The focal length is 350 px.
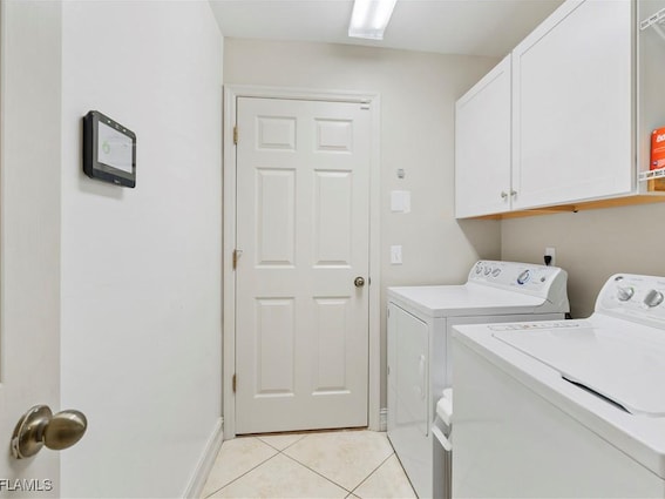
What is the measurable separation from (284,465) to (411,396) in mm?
803

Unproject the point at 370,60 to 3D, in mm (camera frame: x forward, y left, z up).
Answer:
(2273, -244, 1216)

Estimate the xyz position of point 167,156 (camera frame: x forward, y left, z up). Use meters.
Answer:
(1.37, 0.62, 0.35)

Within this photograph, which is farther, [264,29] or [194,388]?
[264,29]

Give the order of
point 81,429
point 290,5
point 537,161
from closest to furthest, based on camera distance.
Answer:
point 81,429, point 537,161, point 290,5

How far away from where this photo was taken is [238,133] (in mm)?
2197

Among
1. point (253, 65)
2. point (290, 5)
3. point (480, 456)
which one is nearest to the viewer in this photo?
point (480, 456)

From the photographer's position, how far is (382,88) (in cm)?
228

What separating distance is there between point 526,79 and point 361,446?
6.97ft

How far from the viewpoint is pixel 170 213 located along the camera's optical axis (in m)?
1.41

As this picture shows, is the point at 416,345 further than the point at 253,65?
No

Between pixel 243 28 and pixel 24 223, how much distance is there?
208 cm

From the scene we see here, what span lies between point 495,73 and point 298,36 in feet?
3.85

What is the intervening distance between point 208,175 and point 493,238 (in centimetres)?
184

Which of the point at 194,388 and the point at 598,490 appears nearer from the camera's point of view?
the point at 598,490

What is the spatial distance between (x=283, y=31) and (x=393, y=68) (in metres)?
0.72

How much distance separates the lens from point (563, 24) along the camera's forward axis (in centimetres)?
135

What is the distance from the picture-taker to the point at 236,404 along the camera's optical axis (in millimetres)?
2232

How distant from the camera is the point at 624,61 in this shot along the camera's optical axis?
1.08 metres

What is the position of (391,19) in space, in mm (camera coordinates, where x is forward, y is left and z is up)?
(1986, -333, 1296)

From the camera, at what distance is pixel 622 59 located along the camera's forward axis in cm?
109

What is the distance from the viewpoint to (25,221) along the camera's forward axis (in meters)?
0.45

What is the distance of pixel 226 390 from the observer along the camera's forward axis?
7.24 ft
